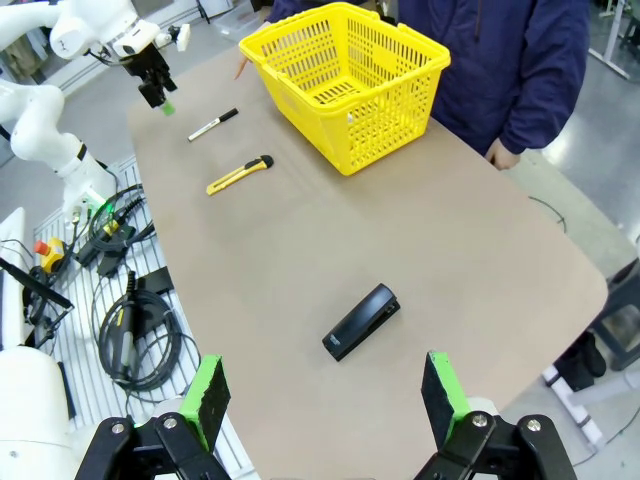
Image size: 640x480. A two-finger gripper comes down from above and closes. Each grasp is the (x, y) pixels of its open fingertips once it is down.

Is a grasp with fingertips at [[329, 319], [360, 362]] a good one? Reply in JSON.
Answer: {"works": true}

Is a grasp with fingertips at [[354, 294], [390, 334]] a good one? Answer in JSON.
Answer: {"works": true}

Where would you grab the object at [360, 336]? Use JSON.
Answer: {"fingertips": [[346, 305], [386, 334]]}

